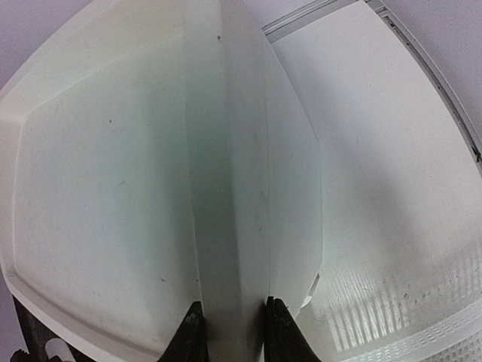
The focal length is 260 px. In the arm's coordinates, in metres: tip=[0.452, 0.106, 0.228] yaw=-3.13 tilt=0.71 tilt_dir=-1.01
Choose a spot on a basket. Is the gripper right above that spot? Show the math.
Basket: at (398, 317)
Where the gripper would land: (237, 311)
Gap right in the picture ≈ 0.112 m
Gap up in the picture ≈ -0.099 m
Picture right, in the arm's axes = (cos(yaw), sin(yaw)) = (cos(-3.13), sin(-3.13)) = (-1.000, -0.012)
Picture up, in the arm's axes = (-sin(yaw), cos(yaw)) = (0.012, -1.000)
Move = gap right × picture right + gap up × picture up = 0.112 × (-1.000, -0.012) + (-0.099) × (0.012, -1.000) = (-0.113, 0.098) m
Target = tip + move = (0.452, 0.106) + (-0.113, 0.098) = (0.339, 0.204) m
Distance to move = √((-0.113)² + 0.098²) = 0.150 m
Lined up (within 0.02 m)? 0.150 ≥ 0.02, so no
